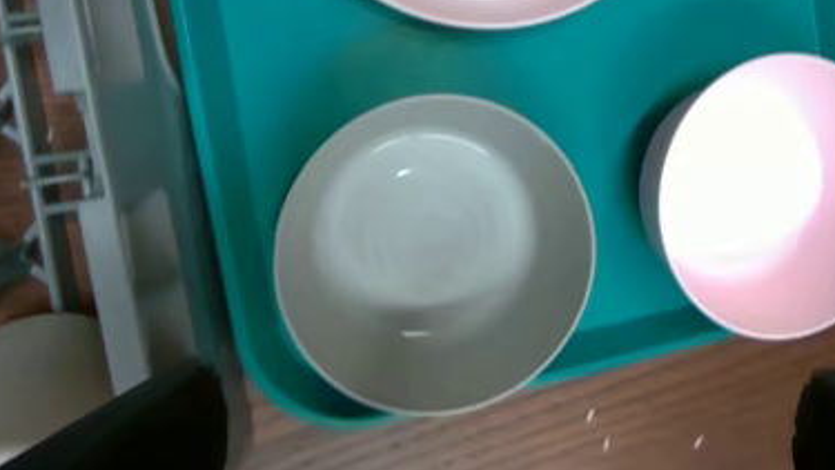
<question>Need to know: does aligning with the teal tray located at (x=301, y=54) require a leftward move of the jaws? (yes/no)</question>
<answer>yes</answer>
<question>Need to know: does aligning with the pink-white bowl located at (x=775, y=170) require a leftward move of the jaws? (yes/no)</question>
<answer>no</answer>
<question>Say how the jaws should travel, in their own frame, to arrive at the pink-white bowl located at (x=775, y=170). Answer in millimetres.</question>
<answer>right 126mm, then down 93mm, then forward 236mm</answer>
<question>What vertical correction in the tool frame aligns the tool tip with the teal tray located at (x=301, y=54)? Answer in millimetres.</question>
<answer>down 26mm</answer>
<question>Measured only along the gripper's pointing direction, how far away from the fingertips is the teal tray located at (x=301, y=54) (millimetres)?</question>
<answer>212mm</answer>
